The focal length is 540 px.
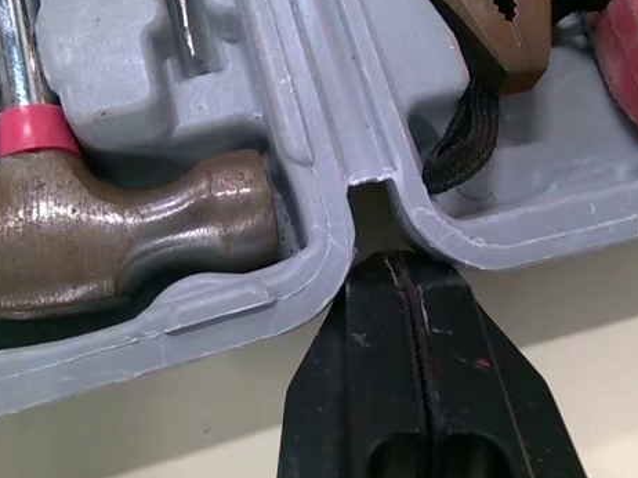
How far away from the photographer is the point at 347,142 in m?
0.087

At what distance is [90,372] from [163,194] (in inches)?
1.14

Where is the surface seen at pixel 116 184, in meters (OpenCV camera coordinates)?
(-0.038, -0.010, 0.104)

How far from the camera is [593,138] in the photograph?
104 mm

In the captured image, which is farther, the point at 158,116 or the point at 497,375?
the point at 158,116

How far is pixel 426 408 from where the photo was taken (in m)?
0.060

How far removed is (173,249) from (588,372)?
8.0cm

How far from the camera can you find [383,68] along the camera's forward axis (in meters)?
0.090

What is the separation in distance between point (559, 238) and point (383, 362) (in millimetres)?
37

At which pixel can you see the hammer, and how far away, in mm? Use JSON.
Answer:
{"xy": [80, 239], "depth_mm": 86}

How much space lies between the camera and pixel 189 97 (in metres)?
0.094

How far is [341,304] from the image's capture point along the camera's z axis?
0.078 m

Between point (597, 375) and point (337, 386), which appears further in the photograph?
point (597, 375)

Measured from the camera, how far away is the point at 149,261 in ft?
0.281

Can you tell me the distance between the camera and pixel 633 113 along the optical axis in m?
0.102

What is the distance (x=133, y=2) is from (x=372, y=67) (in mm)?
44

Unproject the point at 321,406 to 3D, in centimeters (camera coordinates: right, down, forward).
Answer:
(0.0, 1.9, 6.2)
